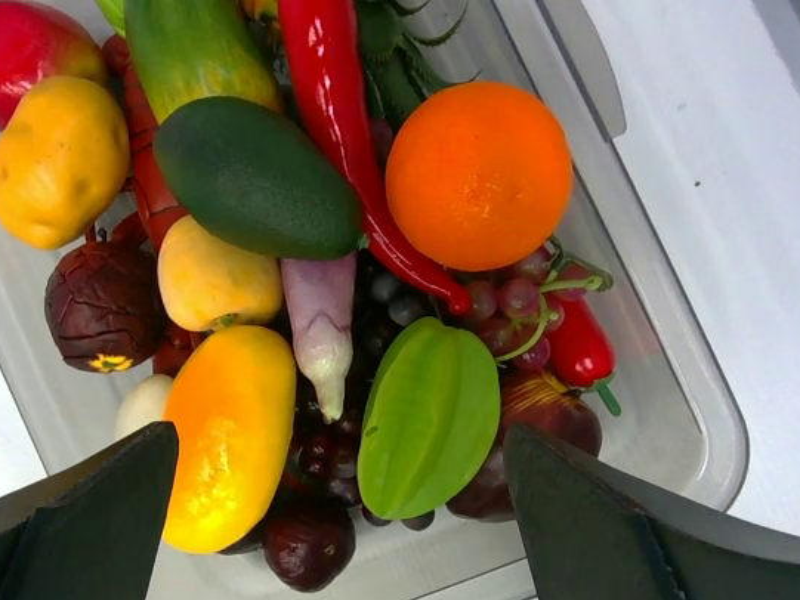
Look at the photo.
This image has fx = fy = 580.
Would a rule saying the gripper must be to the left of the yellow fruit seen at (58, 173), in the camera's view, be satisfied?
No.
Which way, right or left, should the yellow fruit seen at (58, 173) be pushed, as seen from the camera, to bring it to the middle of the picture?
Right.
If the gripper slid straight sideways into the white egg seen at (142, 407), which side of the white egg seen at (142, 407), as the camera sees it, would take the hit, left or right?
Right.
